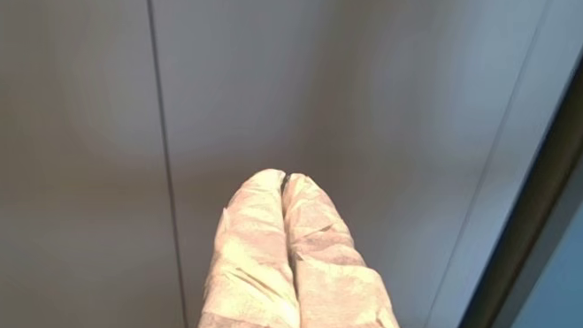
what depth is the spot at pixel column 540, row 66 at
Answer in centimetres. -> 79.6 centimetres
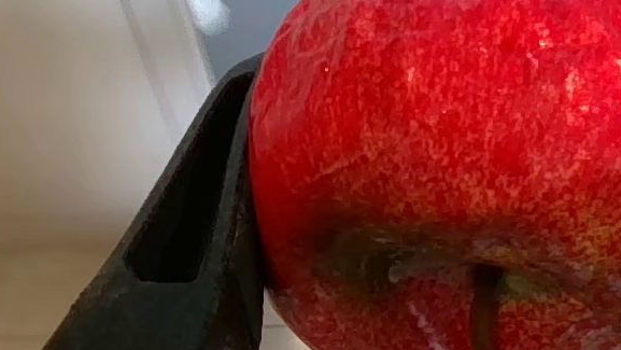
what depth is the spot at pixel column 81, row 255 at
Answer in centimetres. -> 129.2 centimetres
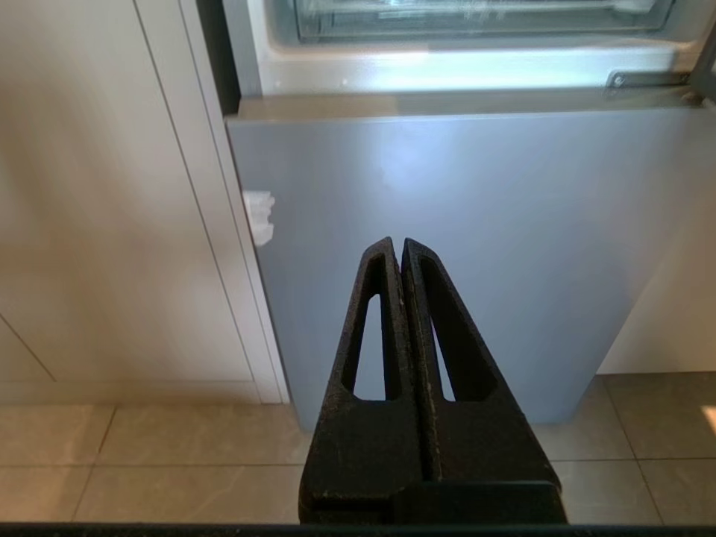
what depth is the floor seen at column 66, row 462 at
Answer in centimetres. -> 110.0 centimetres
